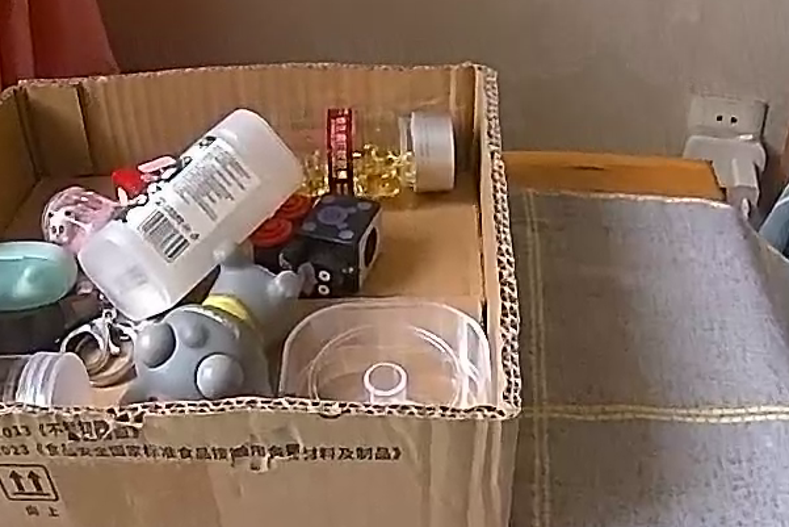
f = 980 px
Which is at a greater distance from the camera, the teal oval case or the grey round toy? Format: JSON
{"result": "teal oval case"}
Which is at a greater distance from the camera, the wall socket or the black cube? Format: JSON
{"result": "wall socket"}
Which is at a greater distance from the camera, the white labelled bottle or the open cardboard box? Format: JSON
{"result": "white labelled bottle"}
